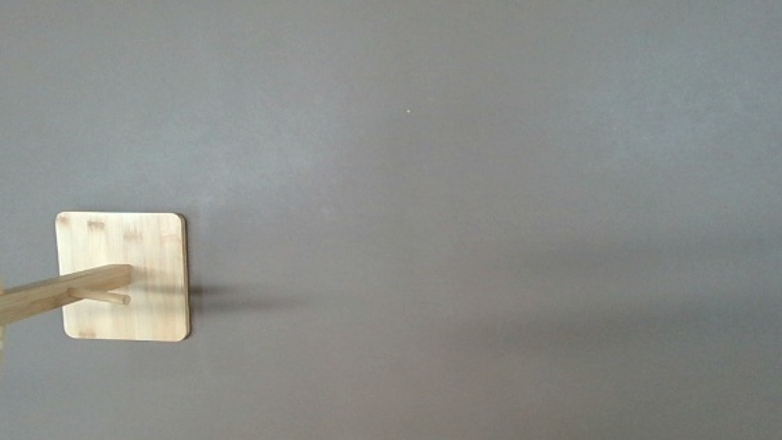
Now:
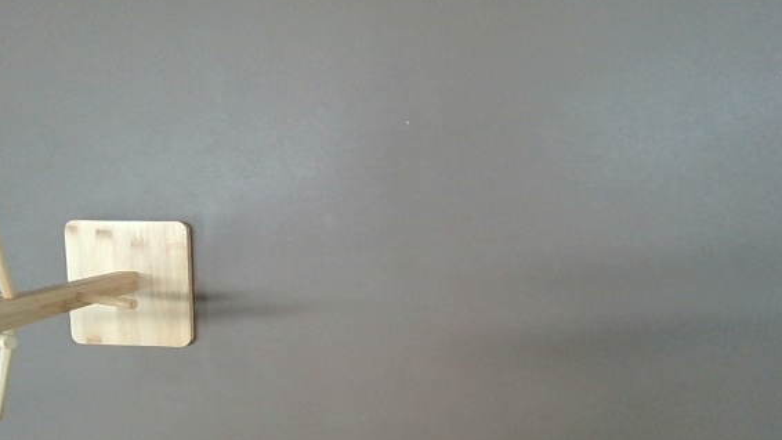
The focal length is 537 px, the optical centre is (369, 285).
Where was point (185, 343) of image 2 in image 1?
[181, 338]
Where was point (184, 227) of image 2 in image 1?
[178, 219]
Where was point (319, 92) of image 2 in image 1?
[318, 79]
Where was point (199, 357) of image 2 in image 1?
[196, 351]
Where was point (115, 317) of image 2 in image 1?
[108, 311]
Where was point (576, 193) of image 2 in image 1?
[582, 184]
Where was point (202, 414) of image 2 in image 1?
[199, 410]
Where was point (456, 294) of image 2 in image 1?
[458, 287]
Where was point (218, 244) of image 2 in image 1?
[214, 236]
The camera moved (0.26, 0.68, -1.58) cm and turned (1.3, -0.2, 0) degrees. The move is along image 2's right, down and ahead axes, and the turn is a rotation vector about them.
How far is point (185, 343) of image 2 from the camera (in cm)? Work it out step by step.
Same point in image 1: (181, 338)
Lens distortion: small
Without the rotation = (181, 338) rotated by (-1.3, 0.2, 0) degrees = (183, 350)
Disparity in y = 350 - 343 = 7 px, too small to triangulate
Depth by eye ≈ 68.8 cm
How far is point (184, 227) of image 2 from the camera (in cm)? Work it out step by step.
Same point in image 1: (178, 219)
Lens distortion: small
Without the rotation = (178, 219) rotated by (-1.3, 0.2, 0) degrees = (181, 231)
Disparity in y = 231 - 227 = 4 px, too small to triangulate
Depth by eye ≈ 66.8 cm
